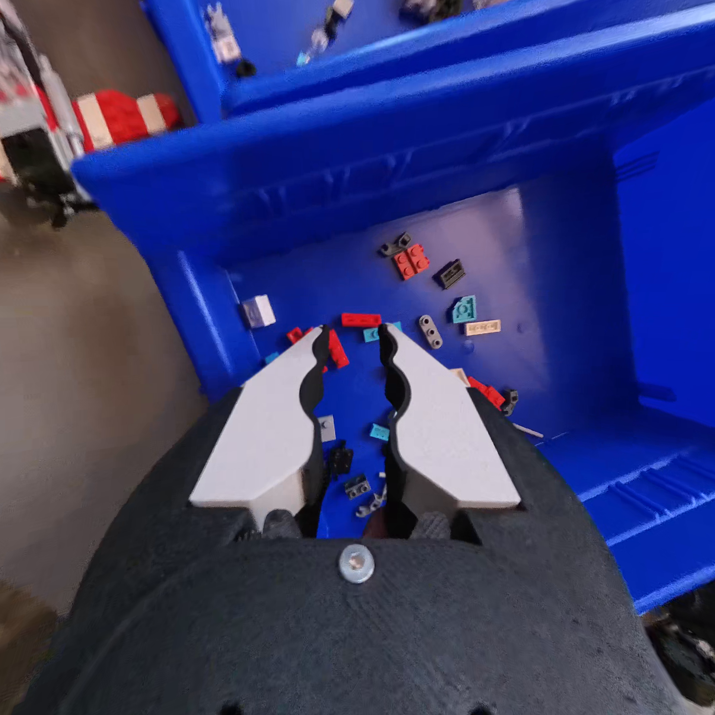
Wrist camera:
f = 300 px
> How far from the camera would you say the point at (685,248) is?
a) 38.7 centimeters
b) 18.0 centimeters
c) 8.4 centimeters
b)
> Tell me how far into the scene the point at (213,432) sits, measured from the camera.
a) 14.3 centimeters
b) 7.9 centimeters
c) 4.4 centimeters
b)
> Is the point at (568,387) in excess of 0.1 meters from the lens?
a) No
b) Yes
b)
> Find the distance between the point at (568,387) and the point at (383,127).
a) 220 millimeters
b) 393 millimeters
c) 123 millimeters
a)
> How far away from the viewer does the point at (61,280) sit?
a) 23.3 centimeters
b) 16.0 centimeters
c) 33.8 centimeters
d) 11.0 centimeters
b)
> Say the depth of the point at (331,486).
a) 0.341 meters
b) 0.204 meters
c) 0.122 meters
b)
